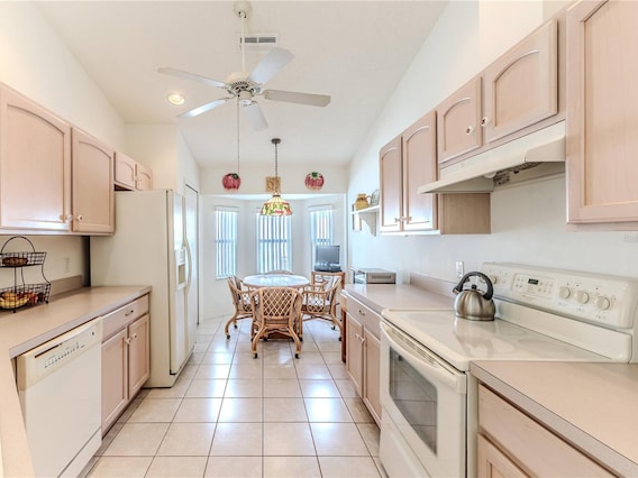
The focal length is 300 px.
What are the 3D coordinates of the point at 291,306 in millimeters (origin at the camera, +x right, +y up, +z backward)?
(-330, -792, -3492)

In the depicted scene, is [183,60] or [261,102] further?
[261,102]

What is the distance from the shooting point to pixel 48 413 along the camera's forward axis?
1.33 meters

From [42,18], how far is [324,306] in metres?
3.89

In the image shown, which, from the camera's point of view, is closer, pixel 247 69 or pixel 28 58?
pixel 28 58

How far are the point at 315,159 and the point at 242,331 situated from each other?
9.40 feet

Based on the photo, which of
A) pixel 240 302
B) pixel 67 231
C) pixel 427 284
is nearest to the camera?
pixel 67 231

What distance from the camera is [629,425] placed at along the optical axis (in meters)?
0.72

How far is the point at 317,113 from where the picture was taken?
3.53 metres

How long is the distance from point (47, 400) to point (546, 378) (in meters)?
1.99

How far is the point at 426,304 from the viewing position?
196 centimetres

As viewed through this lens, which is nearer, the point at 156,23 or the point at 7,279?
the point at 7,279

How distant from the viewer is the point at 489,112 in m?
1.42

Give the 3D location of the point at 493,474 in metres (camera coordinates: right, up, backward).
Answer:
(0.54, -0.73, -0.97)

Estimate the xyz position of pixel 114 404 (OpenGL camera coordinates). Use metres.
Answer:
(-1.42, -1.14, -2.01)

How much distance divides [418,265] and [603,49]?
6.35 ft

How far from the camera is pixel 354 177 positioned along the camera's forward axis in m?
4.62

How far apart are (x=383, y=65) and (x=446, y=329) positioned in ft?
7.90

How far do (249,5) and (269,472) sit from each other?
3.02m

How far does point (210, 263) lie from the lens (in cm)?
506

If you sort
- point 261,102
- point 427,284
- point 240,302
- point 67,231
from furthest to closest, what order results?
point 240,302 > point 261,102 > point 427,284 > point 67,231

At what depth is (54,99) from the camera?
2.22 meters

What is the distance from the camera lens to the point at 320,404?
2.46 m
